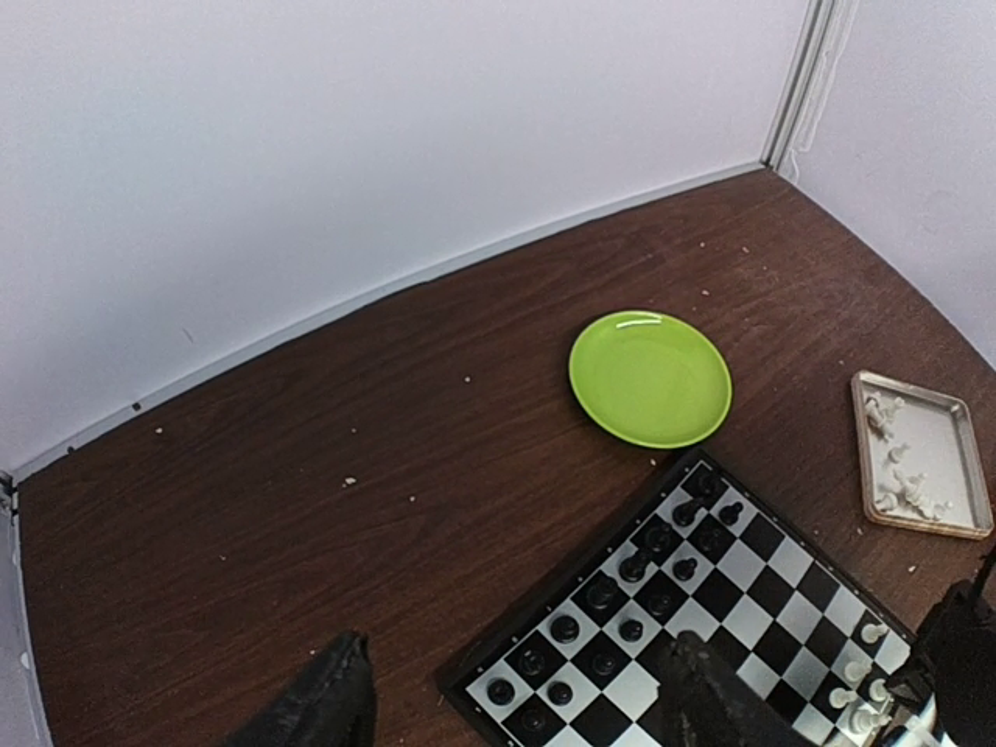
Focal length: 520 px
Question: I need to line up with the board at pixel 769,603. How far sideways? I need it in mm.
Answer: Maybe 190 mm right.

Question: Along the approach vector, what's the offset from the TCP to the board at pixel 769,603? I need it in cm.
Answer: About 18 cm along the axis.

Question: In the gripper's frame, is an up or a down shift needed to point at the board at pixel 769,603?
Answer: Shift down.

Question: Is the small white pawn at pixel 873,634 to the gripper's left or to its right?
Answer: Easy: right.

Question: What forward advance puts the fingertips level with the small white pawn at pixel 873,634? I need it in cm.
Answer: Estimated 15 cm.

